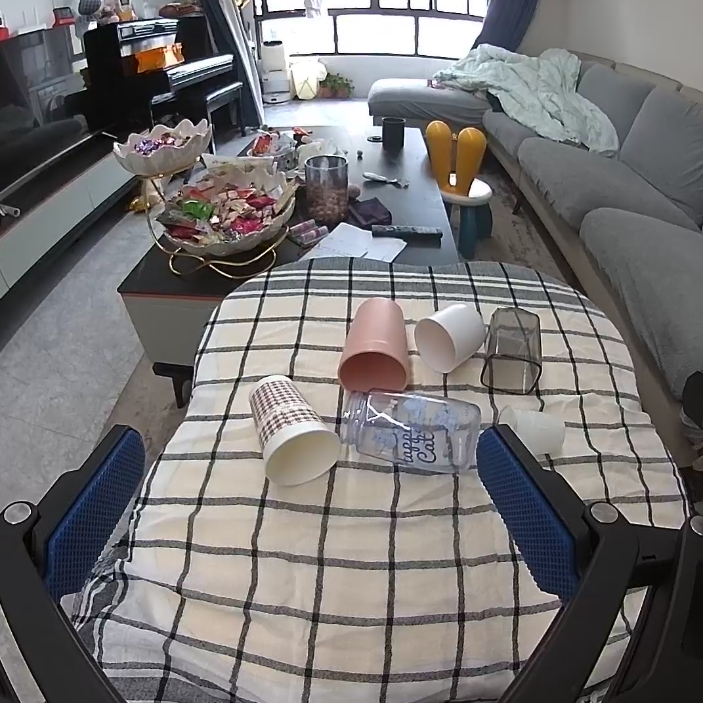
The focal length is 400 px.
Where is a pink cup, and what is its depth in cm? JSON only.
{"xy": [375, 361], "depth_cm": 40.4}
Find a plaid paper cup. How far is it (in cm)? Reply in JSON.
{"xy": [298, 444], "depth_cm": 33.2}
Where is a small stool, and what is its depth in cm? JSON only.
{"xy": [477, 218], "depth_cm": 153.2}
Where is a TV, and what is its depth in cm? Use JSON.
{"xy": [3, 121], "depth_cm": 133.5}
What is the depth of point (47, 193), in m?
1.437
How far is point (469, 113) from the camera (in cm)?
211.3
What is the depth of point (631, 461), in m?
0.320
